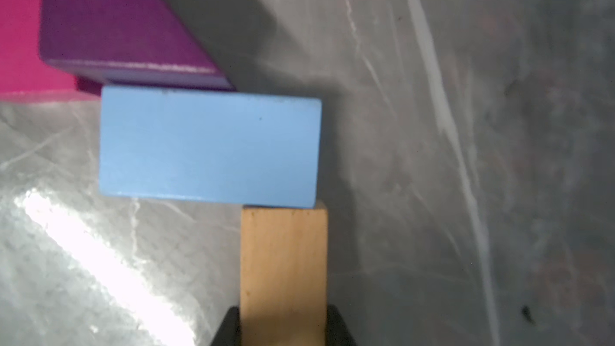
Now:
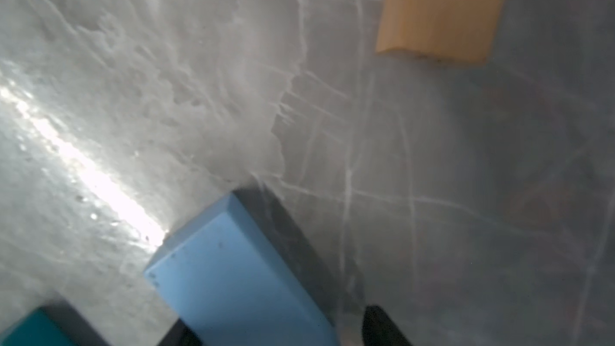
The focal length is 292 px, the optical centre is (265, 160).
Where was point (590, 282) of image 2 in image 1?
out of view
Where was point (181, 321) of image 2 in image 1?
moved
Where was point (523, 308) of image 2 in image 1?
out of view
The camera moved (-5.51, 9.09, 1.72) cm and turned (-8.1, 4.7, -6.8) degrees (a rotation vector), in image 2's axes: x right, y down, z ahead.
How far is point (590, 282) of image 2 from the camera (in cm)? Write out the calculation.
Same point in image 1: out of view, so can't triangulate
Depth by eye ≈ 10.7 cm
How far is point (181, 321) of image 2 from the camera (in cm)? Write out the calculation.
Same point in image 1: it moved, so can't triangulate
Depth by eye ≈ 8.4 cm
